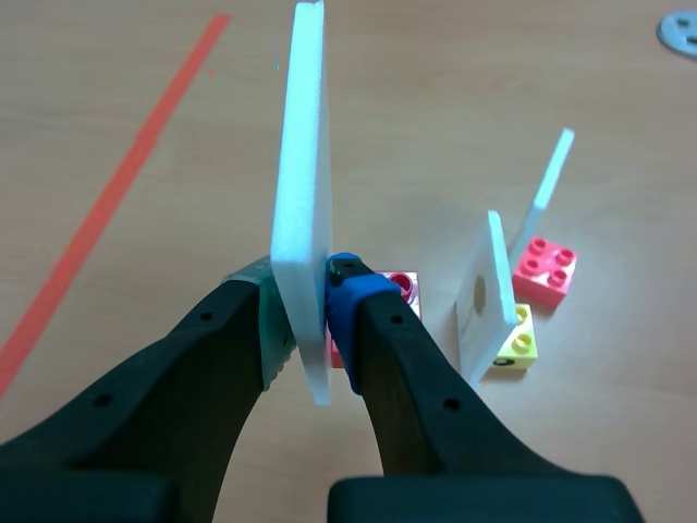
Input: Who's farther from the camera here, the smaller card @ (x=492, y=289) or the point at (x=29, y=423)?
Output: the point at (x=29, y=423)
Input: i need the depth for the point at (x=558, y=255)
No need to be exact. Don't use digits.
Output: ten inches
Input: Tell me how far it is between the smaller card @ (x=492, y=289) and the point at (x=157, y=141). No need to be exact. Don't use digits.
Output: twelve inches
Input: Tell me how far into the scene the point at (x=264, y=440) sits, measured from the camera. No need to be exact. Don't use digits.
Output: nine inches
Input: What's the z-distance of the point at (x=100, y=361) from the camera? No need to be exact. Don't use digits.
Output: ten inches
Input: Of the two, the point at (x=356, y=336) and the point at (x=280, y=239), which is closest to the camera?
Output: the point at (x=280, y=239)
